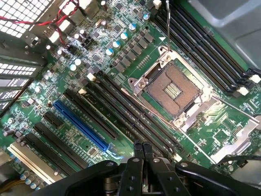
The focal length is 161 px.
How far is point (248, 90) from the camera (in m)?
0.21
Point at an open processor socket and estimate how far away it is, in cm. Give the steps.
Position in the image: (172, 90)
Opposite edges: (150, 67), (198, 113)
Size in the image = √((198 − 150)² + (113 − 67)²) = 66 px
Actual size ≈ 8.5 cm
Depth = focal length × actual size ÷ size in the image = 161 × 8.5 ÷ 66 = 20.7 cm
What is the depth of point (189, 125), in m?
0.20
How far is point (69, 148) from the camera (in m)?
0.22
